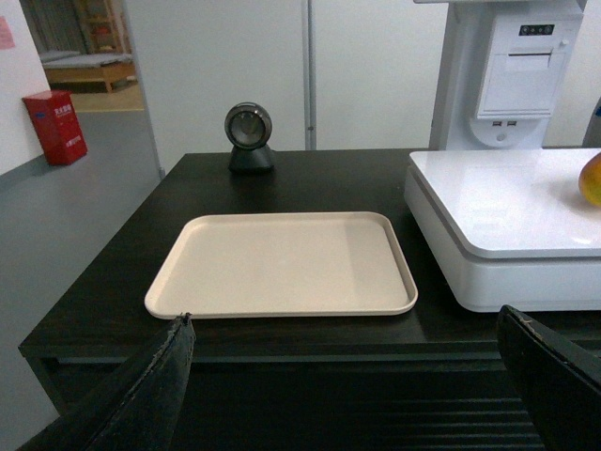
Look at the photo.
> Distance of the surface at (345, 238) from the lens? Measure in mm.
532 mm.
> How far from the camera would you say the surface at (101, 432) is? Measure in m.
0.063 m.
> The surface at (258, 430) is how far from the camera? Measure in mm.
415 mm.
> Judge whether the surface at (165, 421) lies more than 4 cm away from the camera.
Yes.
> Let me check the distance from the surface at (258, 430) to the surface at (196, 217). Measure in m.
0.337 m.
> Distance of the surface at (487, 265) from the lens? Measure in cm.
35.5 cm.
